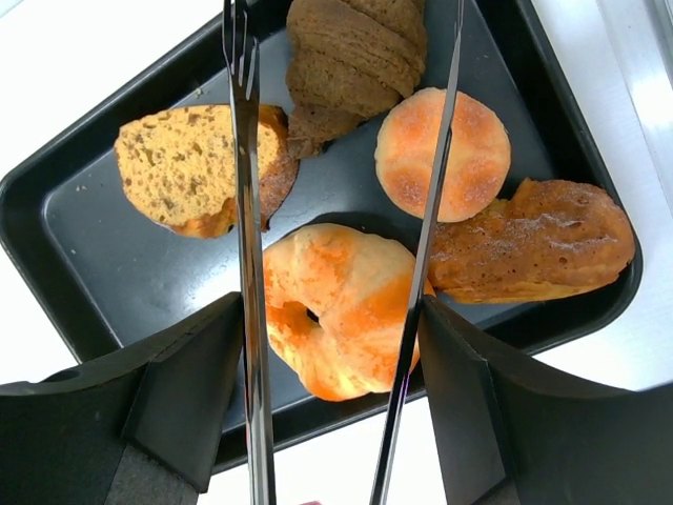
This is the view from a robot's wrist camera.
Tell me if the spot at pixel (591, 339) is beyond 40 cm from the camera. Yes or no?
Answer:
no
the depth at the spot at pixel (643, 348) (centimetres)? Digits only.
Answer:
23.9
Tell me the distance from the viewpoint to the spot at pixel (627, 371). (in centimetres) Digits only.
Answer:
24.3
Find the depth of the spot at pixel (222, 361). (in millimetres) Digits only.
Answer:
123
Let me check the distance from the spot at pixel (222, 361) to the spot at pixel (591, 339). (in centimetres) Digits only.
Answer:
22.0
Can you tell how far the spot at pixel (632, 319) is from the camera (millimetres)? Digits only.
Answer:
236
